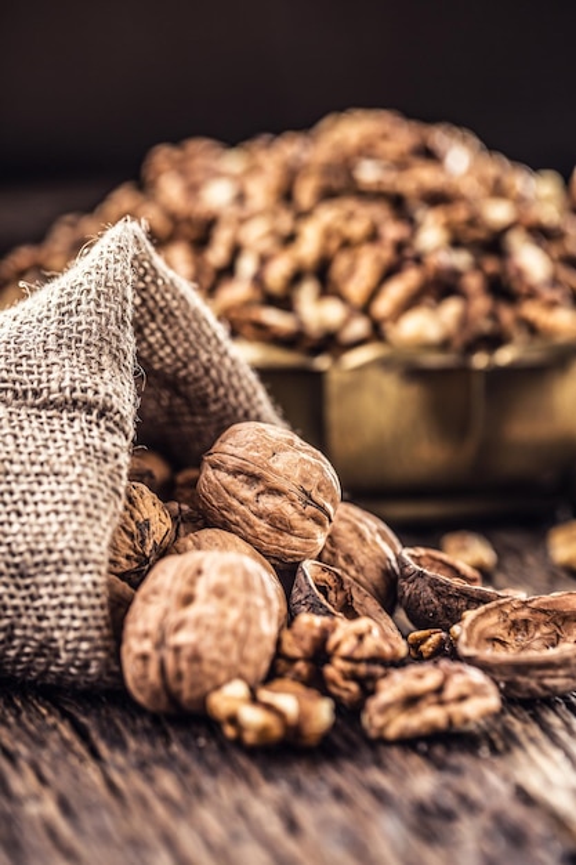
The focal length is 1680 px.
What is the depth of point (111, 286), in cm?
40.5
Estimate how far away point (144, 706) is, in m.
0.364
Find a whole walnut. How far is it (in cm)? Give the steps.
Location: (198, 629)
Edges: (131, 694), (261, 567)
Apparent size = √((261 − 131)² + (694 − 567)²) = 182 px
Actual size ≈ 3.9 cm
Depth = focal length × actual size / apparent size = 1680 × 3.9 / 182 = 36.0 cm
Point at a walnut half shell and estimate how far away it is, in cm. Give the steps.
Location: (438, 587)
Edges: (401, 574), (495, 600)
Apparent size = √((495 − 401)² + (600 − 574)²) = 98 px
Actual size ≈ 2.4 cm
Depth = focal length × actual size / apparent size = 1680 × 2.4 / 98 = 41.1 cm
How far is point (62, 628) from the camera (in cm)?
36.9
